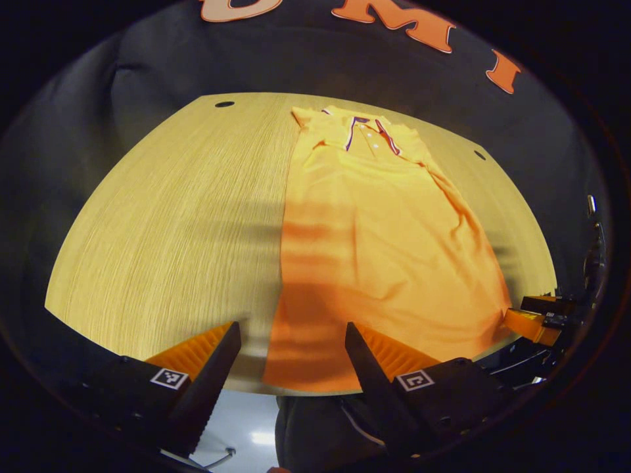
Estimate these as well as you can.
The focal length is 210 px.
In this image, the depth of the yellow shirt located at [378, 244] is roughly 225 mm.
The range from the camera to the wooden table located at [162, 217] is 203 mm.
The distance between the lens and the point at [246, 208] is 228 mm.
Comparing the point at [392, 184] with the point at [286, 313], the object at greater depth is the point at [392, 184].
Relative to the camera, the point at [264, 331] sits at a depth of 157 mm.
The distance between the lens and the point at [194, 232] is 199 mm.
The point at [397, 232] is at a depth of 240 mm.
